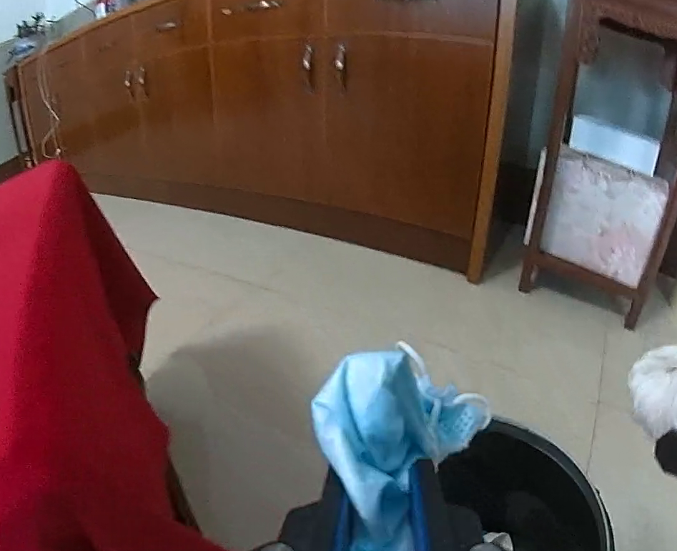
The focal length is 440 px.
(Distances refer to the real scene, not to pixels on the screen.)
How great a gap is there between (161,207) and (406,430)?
1.61 meters

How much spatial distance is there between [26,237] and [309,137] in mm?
893

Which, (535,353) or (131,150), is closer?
(535,353)

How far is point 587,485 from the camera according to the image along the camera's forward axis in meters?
0.30

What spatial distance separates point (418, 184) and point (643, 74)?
736 mm

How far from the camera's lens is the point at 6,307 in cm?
18.6

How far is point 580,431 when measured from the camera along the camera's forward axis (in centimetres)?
63.4

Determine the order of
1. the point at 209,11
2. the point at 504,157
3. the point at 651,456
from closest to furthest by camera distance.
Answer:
the point at 651,456
the point at 504,157
the point at 209,11

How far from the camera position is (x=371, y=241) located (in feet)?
3.77

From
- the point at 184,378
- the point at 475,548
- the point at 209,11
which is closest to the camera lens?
the point at 475,548

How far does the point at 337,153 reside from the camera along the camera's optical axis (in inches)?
42.07

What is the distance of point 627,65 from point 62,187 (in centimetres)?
127.8

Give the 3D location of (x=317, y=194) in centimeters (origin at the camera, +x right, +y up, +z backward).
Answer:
(-5.9, 21.7, -116.6)

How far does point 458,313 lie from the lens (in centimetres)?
92.6

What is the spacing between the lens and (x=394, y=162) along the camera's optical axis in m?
1.00

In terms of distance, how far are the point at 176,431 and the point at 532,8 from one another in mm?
1141

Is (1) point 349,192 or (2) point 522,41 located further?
(1) point 349,192

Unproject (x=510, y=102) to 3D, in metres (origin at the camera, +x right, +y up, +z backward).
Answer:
(0.342, 0.376, -0.817)

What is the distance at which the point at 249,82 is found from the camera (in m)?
1.09

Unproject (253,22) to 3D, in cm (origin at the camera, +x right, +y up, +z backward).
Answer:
(-23.0, 67.0, -99.5)

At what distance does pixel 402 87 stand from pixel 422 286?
1.519ft

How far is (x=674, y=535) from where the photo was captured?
0.43 m

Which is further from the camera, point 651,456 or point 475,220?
point 475,220
